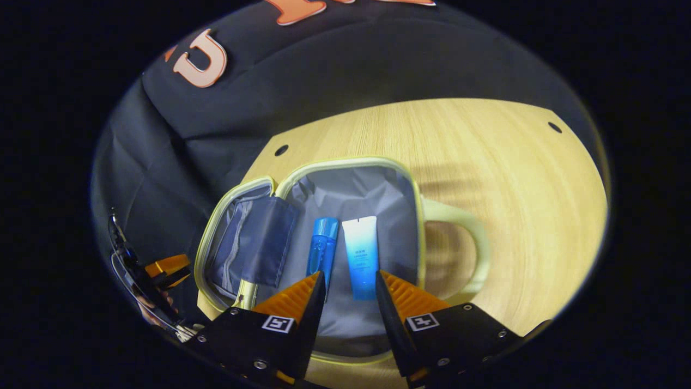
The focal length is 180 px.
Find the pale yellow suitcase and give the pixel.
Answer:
(416,228)

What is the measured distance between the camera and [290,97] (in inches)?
15.58

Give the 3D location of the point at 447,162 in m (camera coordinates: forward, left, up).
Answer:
(0.254, -0.171, 0.063)

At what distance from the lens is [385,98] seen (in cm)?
38.4

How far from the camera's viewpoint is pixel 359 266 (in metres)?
0.189

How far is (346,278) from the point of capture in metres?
0.194

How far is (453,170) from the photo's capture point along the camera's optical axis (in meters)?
0.242

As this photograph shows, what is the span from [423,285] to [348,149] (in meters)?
0.321

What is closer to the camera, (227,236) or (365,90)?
(227,236)

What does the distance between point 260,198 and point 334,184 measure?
154mm

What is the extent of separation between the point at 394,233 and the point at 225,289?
12.20 inches

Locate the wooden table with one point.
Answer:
[513,173]

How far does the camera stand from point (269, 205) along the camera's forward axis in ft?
0.794

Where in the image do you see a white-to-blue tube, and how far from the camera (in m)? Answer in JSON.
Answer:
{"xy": [361, 255], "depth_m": 0.197}

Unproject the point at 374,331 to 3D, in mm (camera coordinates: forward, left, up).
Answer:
(138, -32, -177)

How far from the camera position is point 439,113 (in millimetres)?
326

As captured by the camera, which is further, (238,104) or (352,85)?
(238,104)

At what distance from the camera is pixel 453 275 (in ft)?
0.529

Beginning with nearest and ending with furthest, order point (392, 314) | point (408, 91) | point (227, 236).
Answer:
1. point (392, 314)
2. point (227, 236)
3. point (408, 91)

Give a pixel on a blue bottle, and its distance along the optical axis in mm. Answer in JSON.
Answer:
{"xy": [321, 252], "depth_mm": 214}
